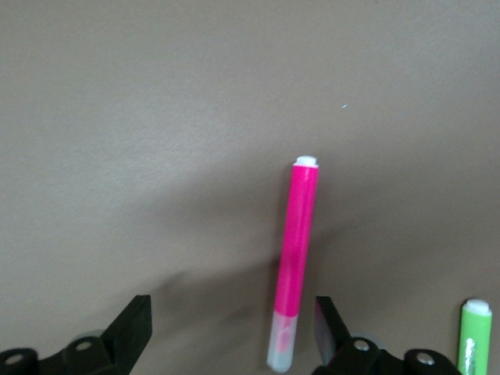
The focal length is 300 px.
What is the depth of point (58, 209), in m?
0.177
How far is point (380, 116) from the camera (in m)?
0.190
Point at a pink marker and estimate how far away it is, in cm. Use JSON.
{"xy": [305, 171], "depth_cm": 17.8}
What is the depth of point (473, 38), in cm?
19.1
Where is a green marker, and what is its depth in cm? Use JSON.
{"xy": [476, 312], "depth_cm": 19.6}
